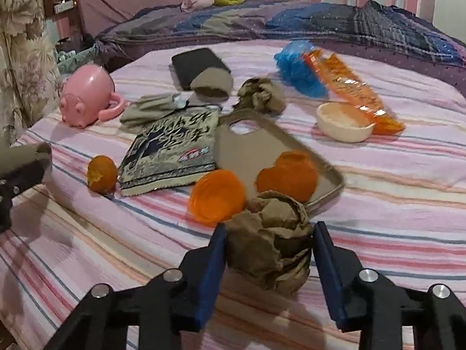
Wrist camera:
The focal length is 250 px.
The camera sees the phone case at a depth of 23 cm.
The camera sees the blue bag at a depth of 31 cm.
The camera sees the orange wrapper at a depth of 27 cm.
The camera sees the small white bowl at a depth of 23 cm.
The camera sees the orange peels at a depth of 17 cm.
